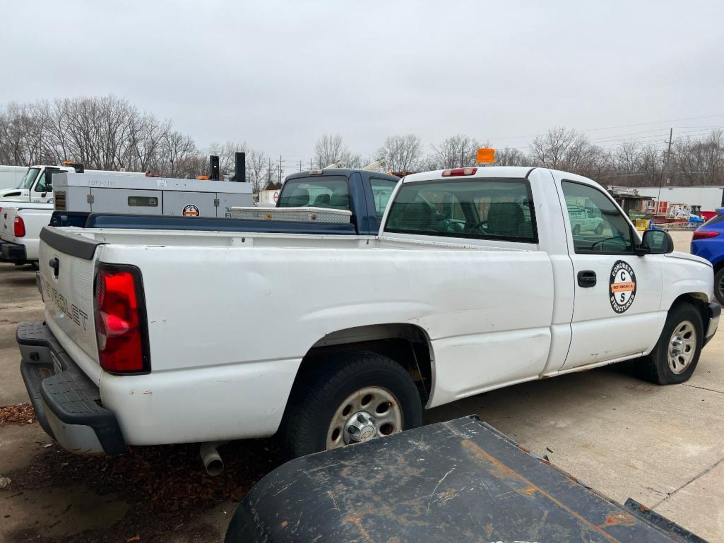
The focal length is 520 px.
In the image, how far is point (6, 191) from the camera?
59.6 ft

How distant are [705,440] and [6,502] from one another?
453 centimetres

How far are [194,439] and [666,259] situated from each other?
407 centimetres

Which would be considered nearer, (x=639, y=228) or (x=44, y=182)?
(x=44, y=182)

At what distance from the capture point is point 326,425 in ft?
8.51

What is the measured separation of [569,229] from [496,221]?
52cm

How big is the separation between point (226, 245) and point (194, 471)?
1.77 meters

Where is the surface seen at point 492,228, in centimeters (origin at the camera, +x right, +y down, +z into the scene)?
(98, -32, 392)

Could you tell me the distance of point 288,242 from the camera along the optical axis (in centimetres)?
447

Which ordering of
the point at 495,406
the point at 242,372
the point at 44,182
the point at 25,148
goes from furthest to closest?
the point at 25,148, the point at 44,182, the point at 495,406, the point at 242,372

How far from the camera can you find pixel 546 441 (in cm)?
374

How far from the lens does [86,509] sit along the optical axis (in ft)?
9.00

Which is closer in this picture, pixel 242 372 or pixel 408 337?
pixel 242 372

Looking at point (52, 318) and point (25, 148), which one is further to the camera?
point (25, 148)

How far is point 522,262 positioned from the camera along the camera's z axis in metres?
3.32

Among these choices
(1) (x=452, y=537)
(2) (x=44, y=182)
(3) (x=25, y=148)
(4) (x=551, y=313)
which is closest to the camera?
(1) (x=452, y=537)

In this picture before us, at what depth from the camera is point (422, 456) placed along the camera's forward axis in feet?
5.39

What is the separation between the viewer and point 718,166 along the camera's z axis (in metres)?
76.6

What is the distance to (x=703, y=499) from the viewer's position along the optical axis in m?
3.04

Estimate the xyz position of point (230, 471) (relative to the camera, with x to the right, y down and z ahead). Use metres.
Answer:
(-0.78, 1.19, 3.10)

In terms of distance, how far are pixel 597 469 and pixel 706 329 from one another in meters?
2.66

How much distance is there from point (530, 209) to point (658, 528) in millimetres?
2610

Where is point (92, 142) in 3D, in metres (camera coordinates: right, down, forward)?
(-28.56, -13.69, 55.25)
